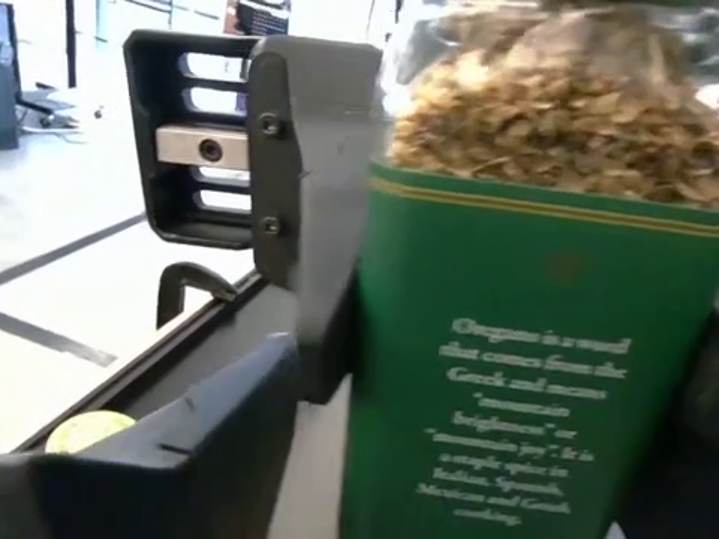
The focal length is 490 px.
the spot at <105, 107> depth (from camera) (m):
3.736
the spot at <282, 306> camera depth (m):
0.667
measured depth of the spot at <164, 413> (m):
0.070
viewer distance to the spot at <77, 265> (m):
2.149
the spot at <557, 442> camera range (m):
0.066
